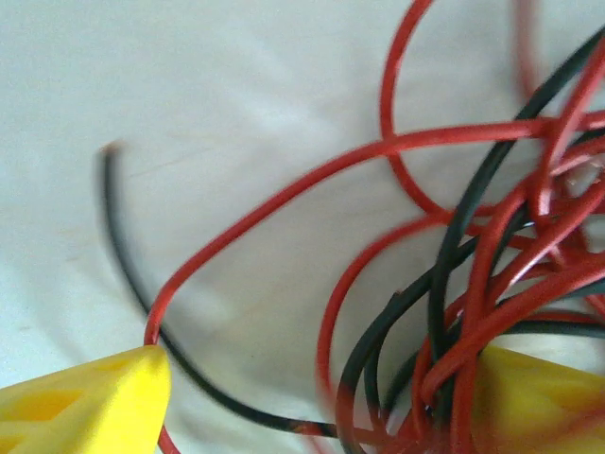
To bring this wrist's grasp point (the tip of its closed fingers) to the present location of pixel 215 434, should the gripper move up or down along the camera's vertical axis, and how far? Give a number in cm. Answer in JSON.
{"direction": "down", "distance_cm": 2.4}

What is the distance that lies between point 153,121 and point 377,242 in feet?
0.217

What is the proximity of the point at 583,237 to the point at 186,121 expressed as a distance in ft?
0.343

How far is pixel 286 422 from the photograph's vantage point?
0.100 metres

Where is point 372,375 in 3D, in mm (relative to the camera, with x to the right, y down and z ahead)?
(18, 40, 98)

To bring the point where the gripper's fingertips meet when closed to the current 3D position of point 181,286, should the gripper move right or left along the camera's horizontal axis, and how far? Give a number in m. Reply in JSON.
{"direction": "left", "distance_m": 0.034}

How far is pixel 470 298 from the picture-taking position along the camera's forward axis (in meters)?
0.083

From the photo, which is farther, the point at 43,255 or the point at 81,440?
the point at 43,255

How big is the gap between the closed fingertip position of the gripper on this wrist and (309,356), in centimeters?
0.6

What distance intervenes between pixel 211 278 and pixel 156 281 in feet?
0.051

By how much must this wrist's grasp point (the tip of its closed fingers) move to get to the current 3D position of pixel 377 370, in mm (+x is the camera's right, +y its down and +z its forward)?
(19, 5, 9)

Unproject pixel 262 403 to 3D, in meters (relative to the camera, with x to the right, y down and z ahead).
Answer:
(-0.011, 0.049, 0.102)

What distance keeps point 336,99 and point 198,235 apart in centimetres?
5.0

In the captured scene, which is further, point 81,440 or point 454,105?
point 454,105

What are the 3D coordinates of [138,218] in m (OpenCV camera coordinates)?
(-0.044, -0.002, 0.100)

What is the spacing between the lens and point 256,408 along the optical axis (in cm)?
10.3

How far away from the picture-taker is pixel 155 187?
99 millimetres

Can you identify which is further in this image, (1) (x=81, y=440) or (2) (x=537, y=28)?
(2) (x=537, y=28)

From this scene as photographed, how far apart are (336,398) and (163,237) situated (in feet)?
0.207

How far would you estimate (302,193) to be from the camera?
0.314 feet

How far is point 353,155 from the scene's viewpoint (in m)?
0.094

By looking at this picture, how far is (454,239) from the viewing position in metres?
0.085

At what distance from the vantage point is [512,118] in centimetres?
9.0

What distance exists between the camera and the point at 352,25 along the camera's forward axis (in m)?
0.091
